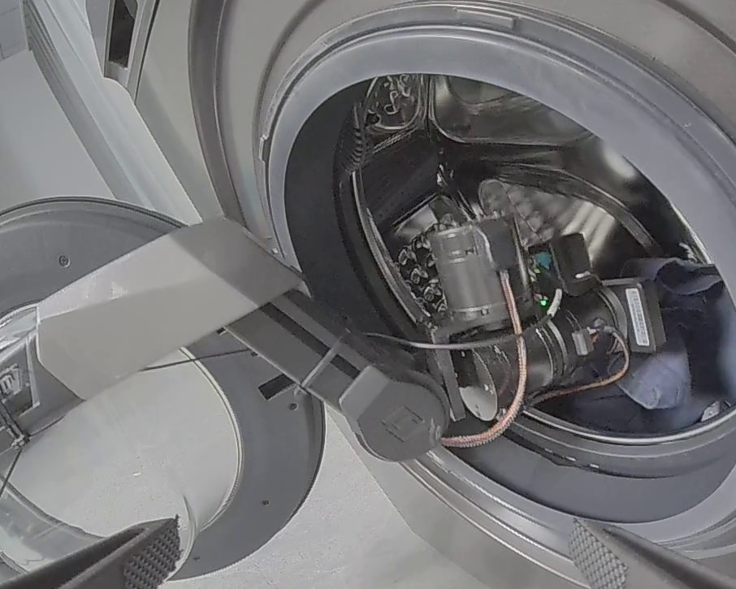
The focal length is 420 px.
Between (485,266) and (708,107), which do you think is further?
(485,266)

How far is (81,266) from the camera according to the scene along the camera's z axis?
30.9 cm

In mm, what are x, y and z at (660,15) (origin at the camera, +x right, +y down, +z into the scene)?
(69, -67, 77)

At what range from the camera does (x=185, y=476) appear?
396mm

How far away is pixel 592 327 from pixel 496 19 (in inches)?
8.53

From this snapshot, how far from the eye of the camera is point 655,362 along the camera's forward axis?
0.907 ft

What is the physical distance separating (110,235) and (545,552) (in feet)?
1.431

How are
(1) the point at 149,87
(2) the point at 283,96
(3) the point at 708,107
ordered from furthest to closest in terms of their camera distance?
(1) the point at 149,87 > (2) the point at 283,96 > (3) the point at 708,107

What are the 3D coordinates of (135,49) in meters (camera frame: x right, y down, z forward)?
(-0.181, -0.193, 0.278)

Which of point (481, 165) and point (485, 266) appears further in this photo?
point (481, 165)

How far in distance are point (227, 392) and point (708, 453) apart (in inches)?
14.52

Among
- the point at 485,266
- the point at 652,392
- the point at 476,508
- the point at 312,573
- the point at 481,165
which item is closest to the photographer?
the point at 485,266

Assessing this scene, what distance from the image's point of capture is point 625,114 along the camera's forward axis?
0.094 metres

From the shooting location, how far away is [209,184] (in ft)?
1.124

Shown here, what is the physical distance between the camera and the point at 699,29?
72mm

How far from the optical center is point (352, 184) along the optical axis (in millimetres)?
325

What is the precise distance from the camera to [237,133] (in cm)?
26.7

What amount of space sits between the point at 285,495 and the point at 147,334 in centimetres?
28.6

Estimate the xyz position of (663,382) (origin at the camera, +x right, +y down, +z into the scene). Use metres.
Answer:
(0.219, 0.064, 0.270)

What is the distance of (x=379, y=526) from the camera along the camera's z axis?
68.7 centimetres

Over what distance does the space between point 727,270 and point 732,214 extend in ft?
0.055

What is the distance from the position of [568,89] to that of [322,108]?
4.74 inches
